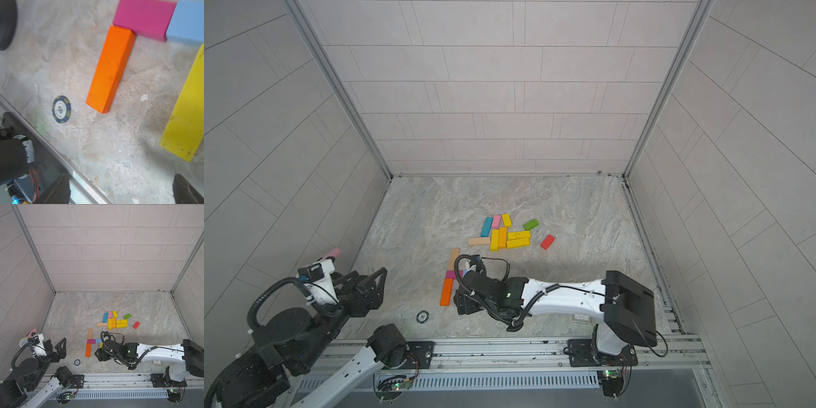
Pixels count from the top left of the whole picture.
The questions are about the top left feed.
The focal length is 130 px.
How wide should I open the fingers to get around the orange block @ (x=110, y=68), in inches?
1.2 in.

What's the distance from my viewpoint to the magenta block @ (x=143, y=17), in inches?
5.1 in.

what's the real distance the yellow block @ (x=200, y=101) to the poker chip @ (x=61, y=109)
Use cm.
18.4 cm.

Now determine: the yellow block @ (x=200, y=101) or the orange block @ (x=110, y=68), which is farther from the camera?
The orange block.

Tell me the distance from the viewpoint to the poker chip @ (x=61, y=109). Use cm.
20.6 cm.

